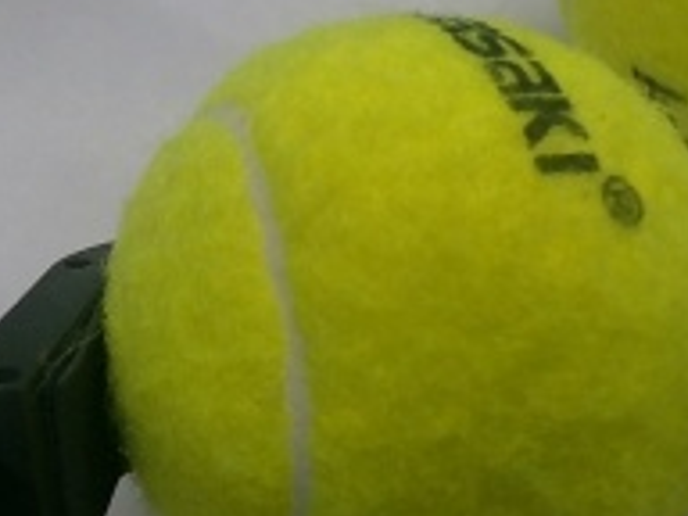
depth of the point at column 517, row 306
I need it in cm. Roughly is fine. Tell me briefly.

Roughly 5 centimetres.

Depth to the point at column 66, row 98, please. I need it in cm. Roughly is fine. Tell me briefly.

About 16 centimetres.

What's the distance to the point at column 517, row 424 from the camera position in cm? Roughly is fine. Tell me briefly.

5 centimetres or so.

